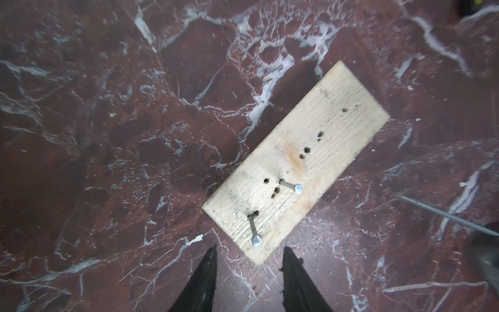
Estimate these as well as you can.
**Question:** How far does the hand need to go straight ahead to be even with the nail at (297,187)?
(A) 0.203 metres (B) 0.095 metres (C) 0.045 metres
**Answer:** (C) 0.045 metres

**Question:** Q: Based on the wrist camera image, which vertical direction must the end effector shift to point directly at the wooden block at (338,111)?
(A) down (B) up
**Answer:** (B) up

**Question:** In the direction the gripper is pointing, how far off is the wooden block at (338,111)?
(A) 0.255 metres (B) 0.543 metres (C) 0.120 metres
**Answer:** (C) 0.120 metres

**Question:** right shift needed to reach the nail at (297,187)?
(A) No (B) Yes
**Answer:** (B) Yes

**Question:** What lateral correction lines the TCP up with the wooden block at (338,111)?
(A) right: 0.094 metres (B) left: 0.094 metres
**Answer:** (A) right: 0.094 metres

**Question:** For alignment with the nail at (297,187), how much vertical motion in the tool frame does the gripper need?
**Answer:** Up: 0.008 metres

